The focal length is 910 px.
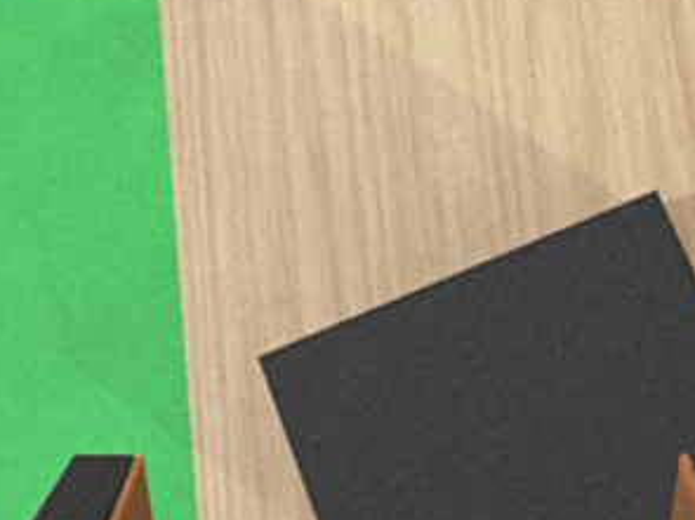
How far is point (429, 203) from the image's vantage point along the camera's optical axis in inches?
13.29

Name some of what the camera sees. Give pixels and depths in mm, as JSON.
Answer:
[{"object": "box", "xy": [521, 469], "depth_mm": 241}]

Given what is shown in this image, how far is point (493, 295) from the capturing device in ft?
0.80

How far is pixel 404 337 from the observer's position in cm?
24.9

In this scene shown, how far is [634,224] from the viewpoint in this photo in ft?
0.76

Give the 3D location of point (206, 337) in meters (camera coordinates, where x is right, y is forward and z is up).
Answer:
(-0.053, 0.360, -0.029)

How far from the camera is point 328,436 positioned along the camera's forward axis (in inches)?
10.00

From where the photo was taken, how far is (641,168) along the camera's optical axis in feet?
1.04

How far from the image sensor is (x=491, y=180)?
1.088 feet

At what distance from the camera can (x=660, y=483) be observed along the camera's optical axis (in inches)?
9.11
